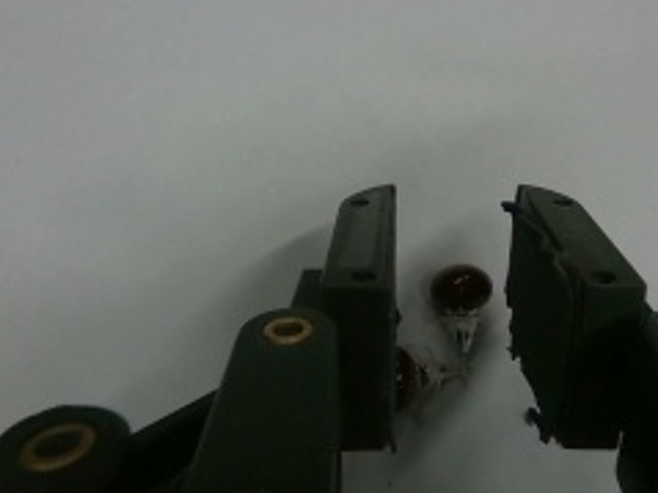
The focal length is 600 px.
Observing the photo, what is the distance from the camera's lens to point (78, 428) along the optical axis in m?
0.064

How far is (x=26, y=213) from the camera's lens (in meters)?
0.130

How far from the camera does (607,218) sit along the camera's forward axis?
0.124 m

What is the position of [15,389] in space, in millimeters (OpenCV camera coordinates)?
(-56, 26, 117)

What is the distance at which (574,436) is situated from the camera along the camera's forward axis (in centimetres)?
7.7

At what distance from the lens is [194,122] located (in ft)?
0.448

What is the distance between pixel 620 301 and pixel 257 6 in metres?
0.117

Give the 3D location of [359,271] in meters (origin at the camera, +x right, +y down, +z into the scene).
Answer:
(0.004, 0.003, 0.078)

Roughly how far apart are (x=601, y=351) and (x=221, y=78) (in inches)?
4.12

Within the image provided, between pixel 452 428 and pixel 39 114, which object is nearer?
pixel 452 428

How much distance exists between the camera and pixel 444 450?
109 mm

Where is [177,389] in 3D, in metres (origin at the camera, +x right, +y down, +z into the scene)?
(-0.027, 0.026, 0.115)

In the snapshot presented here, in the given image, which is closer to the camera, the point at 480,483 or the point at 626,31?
the point at 480,483

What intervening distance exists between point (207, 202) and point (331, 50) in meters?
0.048

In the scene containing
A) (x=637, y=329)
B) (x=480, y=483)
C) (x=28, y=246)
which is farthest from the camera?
(x=28, y=246)

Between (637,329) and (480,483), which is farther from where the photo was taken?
(480,483)

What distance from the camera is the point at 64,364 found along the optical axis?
0.386 ft

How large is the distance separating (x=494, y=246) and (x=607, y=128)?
43mm

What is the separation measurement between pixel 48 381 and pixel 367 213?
69 mm

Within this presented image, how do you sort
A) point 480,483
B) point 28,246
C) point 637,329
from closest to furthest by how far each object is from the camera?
point 637,329 → point 480,483 → point 28,246

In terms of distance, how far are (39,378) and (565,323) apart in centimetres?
9.4

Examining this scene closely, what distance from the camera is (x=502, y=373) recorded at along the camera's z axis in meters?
0.113

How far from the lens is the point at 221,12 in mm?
149
